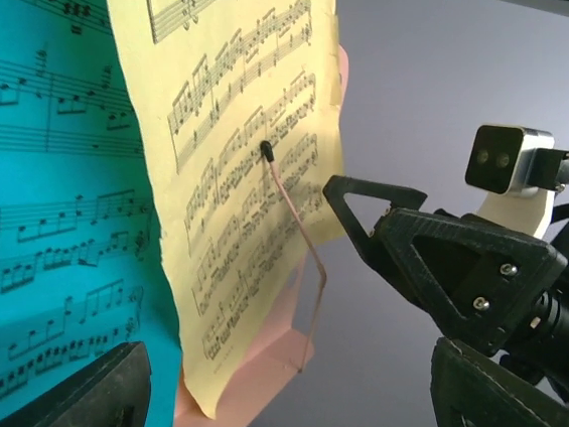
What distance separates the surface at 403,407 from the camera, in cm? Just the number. 71.6
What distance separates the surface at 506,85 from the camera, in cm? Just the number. 60.7
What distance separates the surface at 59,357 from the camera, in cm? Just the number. 14.6
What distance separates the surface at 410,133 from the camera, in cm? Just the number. 65.8
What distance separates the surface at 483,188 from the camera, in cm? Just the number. 24.9
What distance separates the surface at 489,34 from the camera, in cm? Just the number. 60.8
